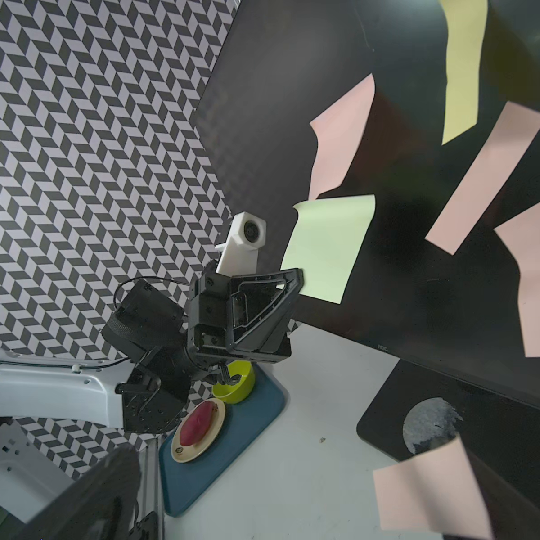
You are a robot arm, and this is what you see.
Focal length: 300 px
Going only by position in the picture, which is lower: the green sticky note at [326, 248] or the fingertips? the fingertips
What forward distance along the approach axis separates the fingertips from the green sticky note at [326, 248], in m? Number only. 0.162
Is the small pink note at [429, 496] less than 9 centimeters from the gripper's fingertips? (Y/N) Y
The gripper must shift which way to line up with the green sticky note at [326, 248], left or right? right
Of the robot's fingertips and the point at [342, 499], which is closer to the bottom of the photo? the point at [342, 499]
